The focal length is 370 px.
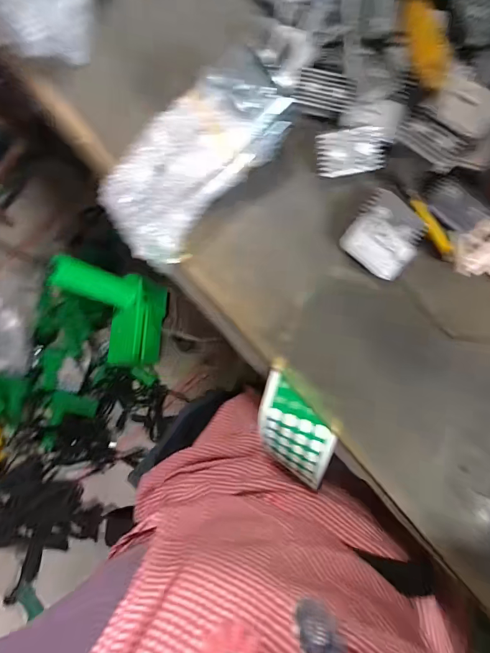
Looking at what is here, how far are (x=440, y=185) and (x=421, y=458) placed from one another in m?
0.217

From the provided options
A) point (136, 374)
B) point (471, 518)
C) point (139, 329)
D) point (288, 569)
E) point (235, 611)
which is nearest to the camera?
point (235, 611)

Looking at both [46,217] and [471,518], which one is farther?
[46,217]

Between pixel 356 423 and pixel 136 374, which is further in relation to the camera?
pixel 136 374

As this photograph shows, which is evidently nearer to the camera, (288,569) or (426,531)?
(288,569)

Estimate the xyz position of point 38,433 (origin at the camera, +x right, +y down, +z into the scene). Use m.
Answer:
(-0.568, 0.294, 1.019)

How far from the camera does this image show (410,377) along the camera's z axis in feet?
0.957

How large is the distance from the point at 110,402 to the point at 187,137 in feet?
2.949

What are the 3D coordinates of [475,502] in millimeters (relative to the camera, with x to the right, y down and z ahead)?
(173, 132, 277)

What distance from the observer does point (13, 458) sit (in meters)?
0.989

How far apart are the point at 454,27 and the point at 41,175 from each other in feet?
3.733

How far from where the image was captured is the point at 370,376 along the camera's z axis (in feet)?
0.962

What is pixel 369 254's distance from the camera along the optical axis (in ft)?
0.956

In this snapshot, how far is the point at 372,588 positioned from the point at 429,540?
0.061m

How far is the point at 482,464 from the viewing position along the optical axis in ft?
0.922

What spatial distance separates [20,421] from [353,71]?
3.487ft

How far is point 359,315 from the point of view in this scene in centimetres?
29.9

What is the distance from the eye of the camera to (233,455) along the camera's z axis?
1.359ft

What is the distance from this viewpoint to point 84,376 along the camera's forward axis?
1016 mm

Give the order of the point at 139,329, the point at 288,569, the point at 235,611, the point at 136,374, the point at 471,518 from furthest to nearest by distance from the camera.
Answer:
the point at 136,374 > the point at 139,329 > the point at 471,518 > the point at 288,569 > the point at 235,611

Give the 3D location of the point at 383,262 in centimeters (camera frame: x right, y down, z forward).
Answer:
(10.9, -5.0, 29.0)

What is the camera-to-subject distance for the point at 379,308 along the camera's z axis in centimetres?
29.7

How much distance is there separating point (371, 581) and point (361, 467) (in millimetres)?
95
